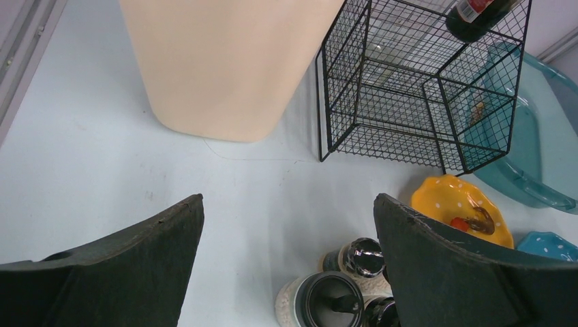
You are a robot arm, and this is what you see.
To crop this photo so the black cap at (330, 298) stays in but the bottle at (474, 16) is cut off, which side should I trim from, right or left?
right

If you cut out the bottle at (474, 16) and the black cap at (330, 298) and pasted them in a row keeping their left-to-right order, which would be leftmost, the bottle at (474, 16) or the black cap at (330, 298)?
the black cap

